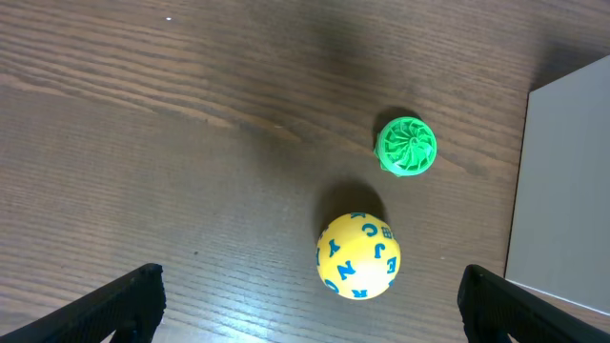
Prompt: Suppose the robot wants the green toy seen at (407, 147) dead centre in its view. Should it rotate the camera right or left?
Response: right

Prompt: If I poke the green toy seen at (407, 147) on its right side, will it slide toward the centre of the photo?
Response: yes

